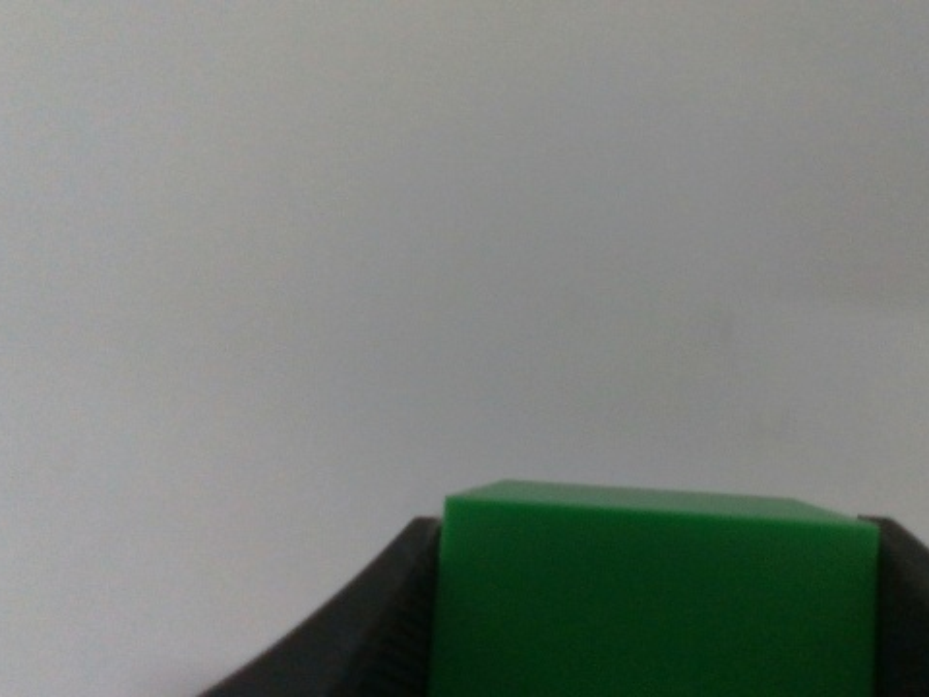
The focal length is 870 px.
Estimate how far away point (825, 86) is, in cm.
31.2
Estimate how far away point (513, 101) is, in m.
0.300
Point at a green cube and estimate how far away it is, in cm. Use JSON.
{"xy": [624, 591], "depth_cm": 10.5}
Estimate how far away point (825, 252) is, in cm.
30.4
